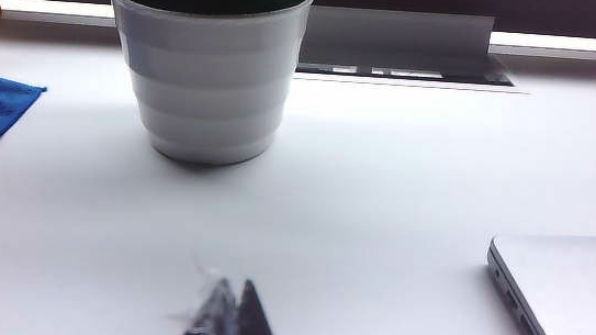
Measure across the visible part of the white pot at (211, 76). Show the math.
True span ≈ 12.5 cm
Edges: (129, 66), (294, 70)
Span in the image = √((294 - 129)² + (70 - 66)²) = 165 px
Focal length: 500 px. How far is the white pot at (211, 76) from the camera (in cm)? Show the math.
Depth = focal length · true span / span in the image = 500 · 12.5 / 165 = 37.9 cm
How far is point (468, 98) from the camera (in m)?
0.549
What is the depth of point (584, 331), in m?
0.257
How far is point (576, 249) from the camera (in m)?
0.312
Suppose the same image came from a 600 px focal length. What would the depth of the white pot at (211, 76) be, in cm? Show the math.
Depth = focal length · true span / span in the image = 600 · 12.5 / 165 = 45.5 cm
